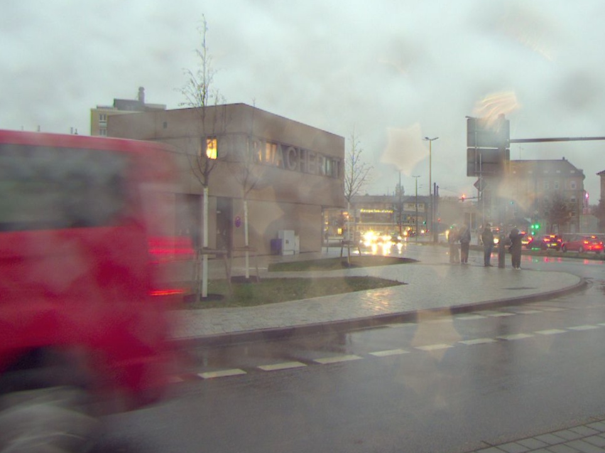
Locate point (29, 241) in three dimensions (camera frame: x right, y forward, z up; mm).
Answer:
(-1527, 3567, -80)

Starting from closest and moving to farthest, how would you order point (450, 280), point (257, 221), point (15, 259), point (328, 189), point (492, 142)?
1. point (15, 259)
2. point (450, 280)
3. point (492, 142)
4. point (257, 221)
5. point (328, 189)

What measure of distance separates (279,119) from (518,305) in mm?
25471

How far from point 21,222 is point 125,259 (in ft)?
2.01

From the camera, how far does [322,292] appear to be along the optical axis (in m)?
13.5

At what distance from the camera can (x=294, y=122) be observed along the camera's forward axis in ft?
120

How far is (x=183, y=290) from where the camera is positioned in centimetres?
398

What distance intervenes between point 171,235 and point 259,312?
6.22 metres

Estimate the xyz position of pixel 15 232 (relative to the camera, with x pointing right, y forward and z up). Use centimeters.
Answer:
(-158, 352, -3)

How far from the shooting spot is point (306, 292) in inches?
552

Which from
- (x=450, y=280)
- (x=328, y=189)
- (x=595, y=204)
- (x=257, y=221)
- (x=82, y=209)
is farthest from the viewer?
(x=595, y=204)

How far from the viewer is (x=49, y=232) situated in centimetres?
357

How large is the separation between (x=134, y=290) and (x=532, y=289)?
11.4 metres

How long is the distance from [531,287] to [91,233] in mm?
11868

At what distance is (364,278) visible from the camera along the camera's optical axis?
1747 centimetres

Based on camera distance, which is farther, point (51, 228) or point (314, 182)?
point (314, 182)

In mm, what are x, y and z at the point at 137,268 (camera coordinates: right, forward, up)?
(-1008, 3867, -244)

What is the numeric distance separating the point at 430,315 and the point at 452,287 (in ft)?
14.2

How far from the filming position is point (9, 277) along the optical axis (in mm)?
3467

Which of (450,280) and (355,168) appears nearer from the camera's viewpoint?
(450,280)

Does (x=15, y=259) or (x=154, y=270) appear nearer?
(x=15, y=259)

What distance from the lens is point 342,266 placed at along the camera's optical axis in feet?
72.9

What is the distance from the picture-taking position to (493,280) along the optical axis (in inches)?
625
